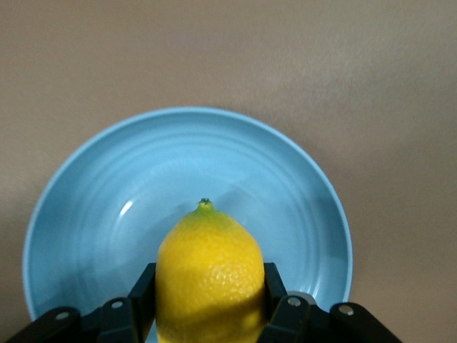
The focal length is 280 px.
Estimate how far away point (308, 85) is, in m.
0.185
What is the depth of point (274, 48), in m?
0.181
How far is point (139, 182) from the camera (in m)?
0.171
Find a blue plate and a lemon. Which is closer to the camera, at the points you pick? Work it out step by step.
Blue plate: at (107, 210), depth ≈ 17.0 cm
Lemon: at (210, 274), depth ≈ 12.0 cm
Comparison: 12.0 < 17.0
Closer: lemon
